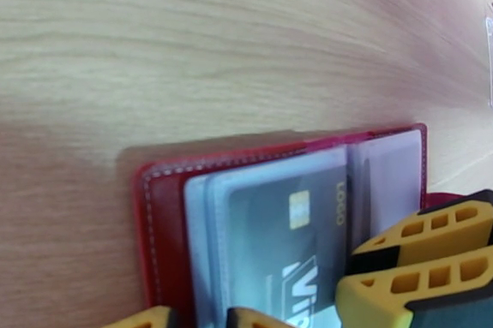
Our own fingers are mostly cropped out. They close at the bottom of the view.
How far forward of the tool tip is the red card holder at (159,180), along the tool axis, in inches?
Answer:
The red card holder at (159,180) is 0.8 inches ahead.
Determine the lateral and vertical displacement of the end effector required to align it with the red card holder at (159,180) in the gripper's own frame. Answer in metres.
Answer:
To center the red card holder at (159,180) on the tool axis, the gripper moves 0.011 metres left and 0.034 metres up.
